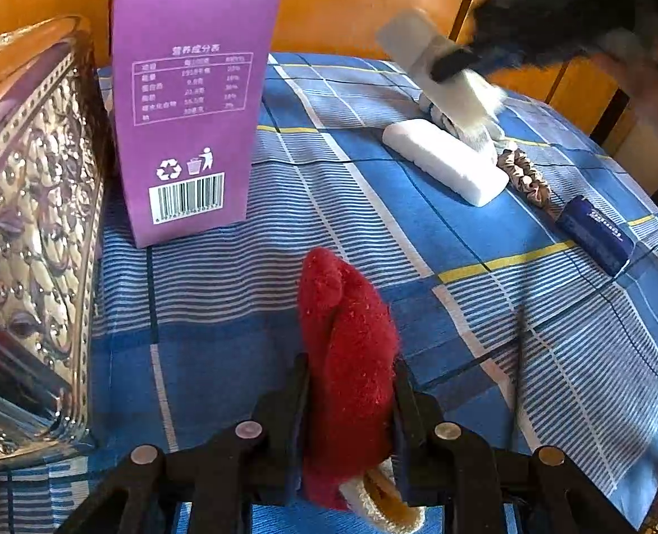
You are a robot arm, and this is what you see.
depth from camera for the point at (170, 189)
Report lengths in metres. I'd say 0.130 metres.
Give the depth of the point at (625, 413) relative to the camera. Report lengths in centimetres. About 13.2 centimetres from the camera.
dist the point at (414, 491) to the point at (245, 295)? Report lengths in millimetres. Just about 101 millimetres.
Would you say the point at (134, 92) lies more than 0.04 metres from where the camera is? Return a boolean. true
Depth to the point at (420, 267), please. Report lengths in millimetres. Estimated at 172 millimetres.
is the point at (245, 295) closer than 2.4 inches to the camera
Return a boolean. false
